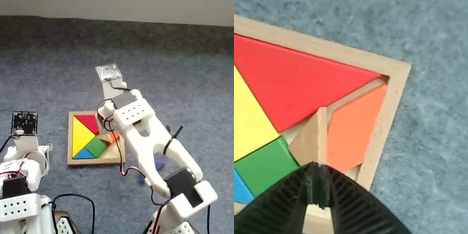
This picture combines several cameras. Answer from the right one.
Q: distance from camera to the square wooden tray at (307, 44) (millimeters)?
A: Its depth is about 146 millimeters.
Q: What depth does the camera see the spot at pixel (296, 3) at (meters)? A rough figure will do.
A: I'd estimate 0.15 meters.
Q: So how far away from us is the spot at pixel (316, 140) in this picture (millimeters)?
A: Around 144 millimeters.
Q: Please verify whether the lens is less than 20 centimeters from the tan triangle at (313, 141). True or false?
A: True.
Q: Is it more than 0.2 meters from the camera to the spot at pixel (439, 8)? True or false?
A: False.
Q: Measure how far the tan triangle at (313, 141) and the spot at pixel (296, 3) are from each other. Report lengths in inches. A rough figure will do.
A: roughly 3 inches
